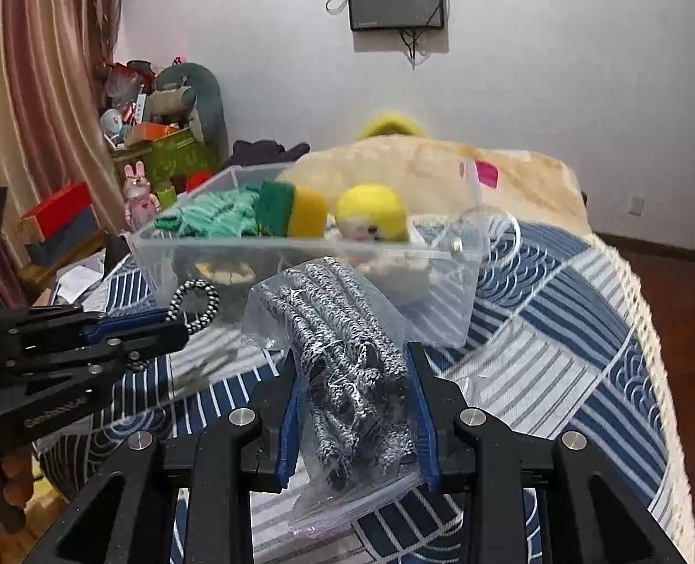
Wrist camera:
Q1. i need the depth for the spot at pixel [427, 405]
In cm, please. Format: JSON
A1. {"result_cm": 8.1}

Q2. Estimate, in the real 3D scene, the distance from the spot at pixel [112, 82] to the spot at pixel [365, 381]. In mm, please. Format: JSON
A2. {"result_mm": 2263}

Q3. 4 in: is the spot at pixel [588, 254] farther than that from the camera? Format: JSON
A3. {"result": true}

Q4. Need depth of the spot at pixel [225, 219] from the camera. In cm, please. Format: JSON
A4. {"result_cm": 24.8}

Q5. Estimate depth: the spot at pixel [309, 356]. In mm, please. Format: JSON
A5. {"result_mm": 95}

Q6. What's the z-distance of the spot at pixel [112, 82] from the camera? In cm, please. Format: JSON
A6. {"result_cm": 140.3}

